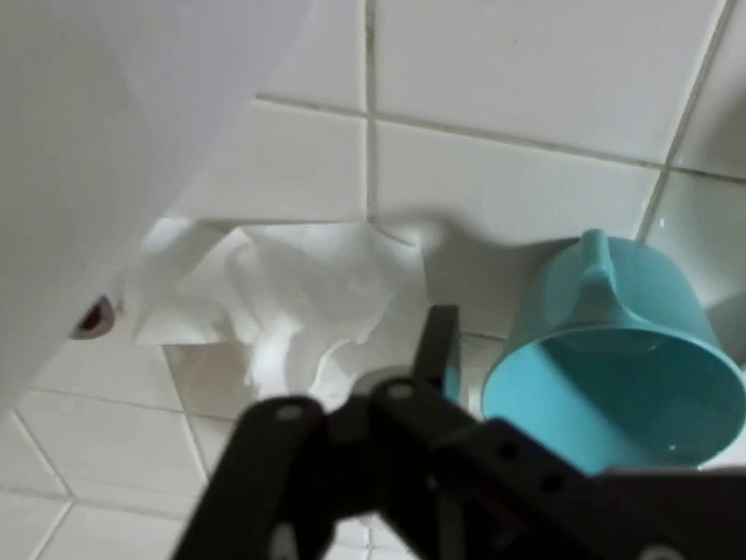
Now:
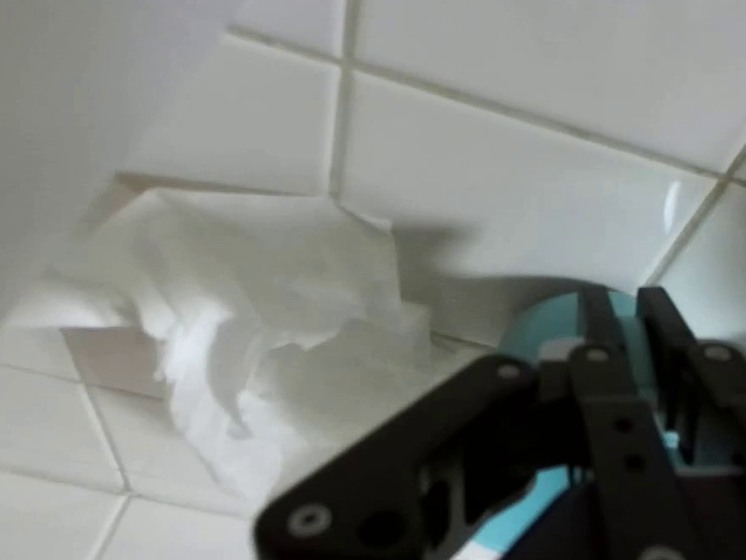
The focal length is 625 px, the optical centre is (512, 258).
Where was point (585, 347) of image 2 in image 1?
on the gripper
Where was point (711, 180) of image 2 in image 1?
[655, 170]
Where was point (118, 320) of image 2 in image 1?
[216, 336]
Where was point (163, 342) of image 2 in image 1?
[250, 346]
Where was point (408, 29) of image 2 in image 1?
[410, 84]
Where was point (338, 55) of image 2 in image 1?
[364, 111]
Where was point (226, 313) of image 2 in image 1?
[296, 321]
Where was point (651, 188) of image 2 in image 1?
[611, 181]
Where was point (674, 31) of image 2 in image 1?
[599, 60]
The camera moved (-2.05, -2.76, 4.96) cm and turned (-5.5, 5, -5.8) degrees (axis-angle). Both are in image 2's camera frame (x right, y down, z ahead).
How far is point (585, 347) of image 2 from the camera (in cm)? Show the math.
Same point in image 1: it moves with the camera, so can't triangulate
Estimated depth ≈ 13.0 cm
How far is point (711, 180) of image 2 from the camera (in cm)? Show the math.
Same point in image 1: (655, 170)
Lens distortion: small
With the camera's turn undone = (655, 170) rotated by (5.5, -5, 5.8) degrees = (612, 122)
Parallax in x = 612 − 711 = -99 px
Pixels from centre = 612 − 512 = 100 px
Depth = (focal length × move right − pixels from centre × move ahead) / parallax = (625 × (-2.05) − 100 × 4.96) / (-99) = (-1281.25 − 496) / (-99) = -1777.25 / (-99) = 18.0 cm
